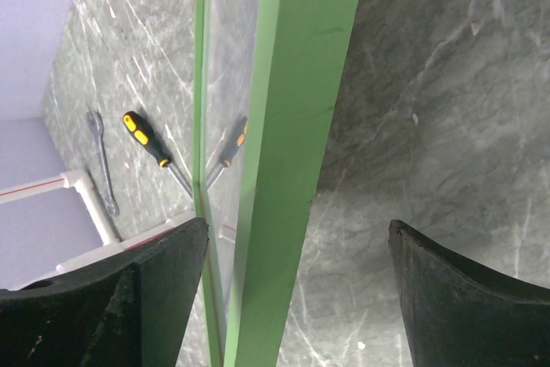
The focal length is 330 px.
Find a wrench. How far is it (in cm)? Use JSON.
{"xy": [95, 125], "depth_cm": 62.1}
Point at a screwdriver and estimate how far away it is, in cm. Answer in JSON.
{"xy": [138, 126], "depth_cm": 49.3}
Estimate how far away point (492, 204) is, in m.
0.248
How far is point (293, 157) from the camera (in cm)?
10.4
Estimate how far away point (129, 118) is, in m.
0.493
